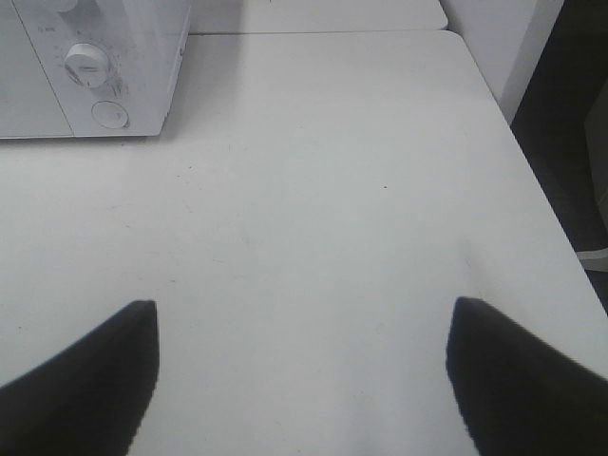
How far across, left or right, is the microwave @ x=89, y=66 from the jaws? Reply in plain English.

For the microwave: 18.7 cm to the left.

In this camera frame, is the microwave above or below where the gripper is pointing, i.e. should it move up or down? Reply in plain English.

The answer is up.

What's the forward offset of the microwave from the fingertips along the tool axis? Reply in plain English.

35.6 cm from the fingertips.

